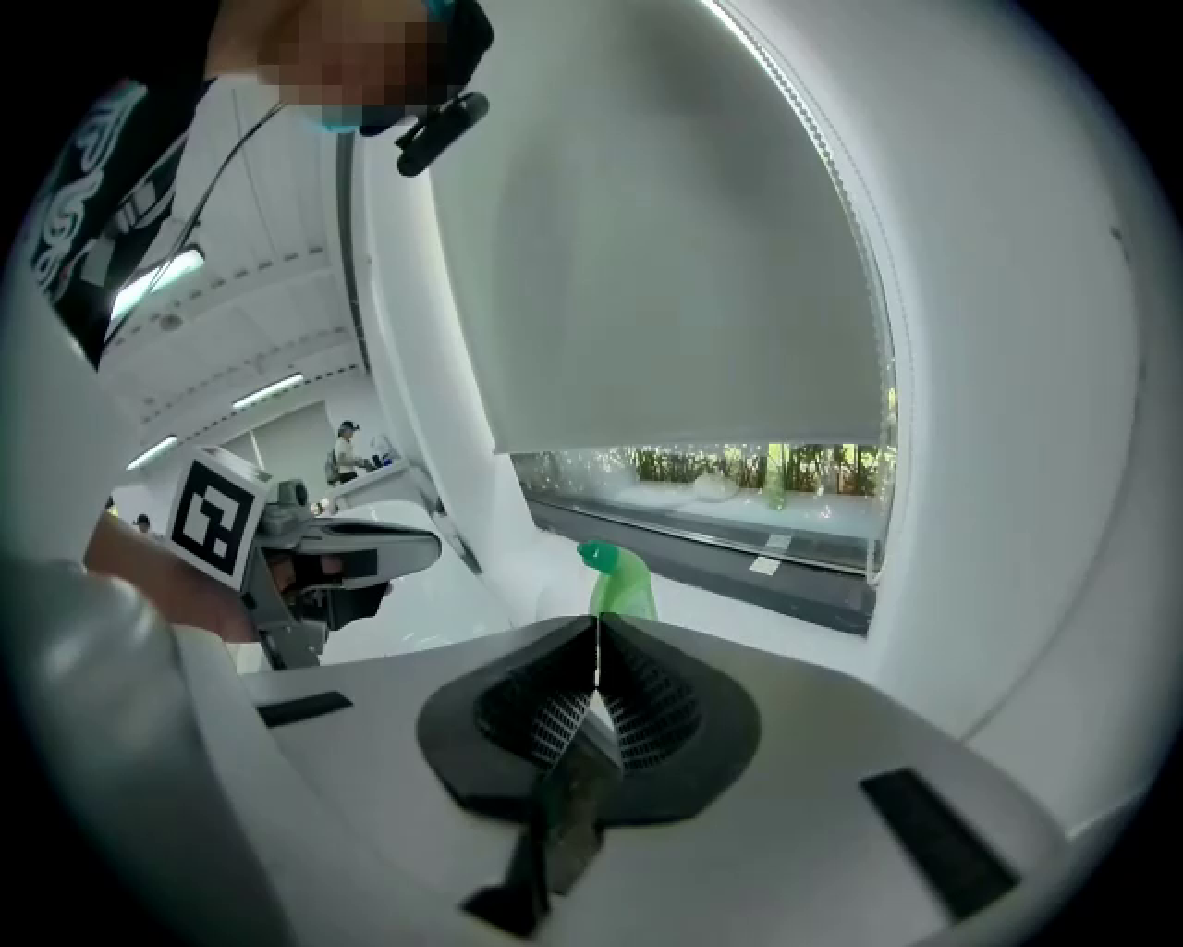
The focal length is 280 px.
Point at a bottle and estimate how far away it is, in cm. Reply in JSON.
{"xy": [621, 579], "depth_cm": 29.3}
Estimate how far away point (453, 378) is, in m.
0.71
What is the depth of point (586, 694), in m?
0.09
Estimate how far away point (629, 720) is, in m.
0.08
